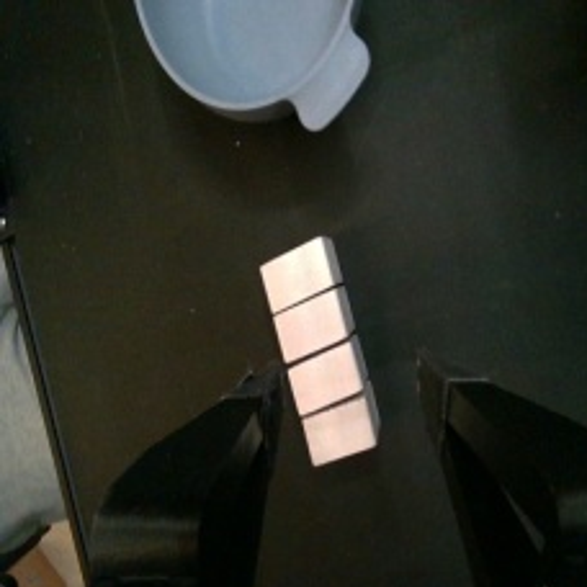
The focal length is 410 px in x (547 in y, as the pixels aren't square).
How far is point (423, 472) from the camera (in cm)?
25.1
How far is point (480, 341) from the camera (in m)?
0.24
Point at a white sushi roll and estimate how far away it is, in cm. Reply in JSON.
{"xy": [328, 377], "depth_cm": 22.1}
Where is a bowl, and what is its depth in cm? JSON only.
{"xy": [253, 57], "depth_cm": 25.7}
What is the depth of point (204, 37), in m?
0.25
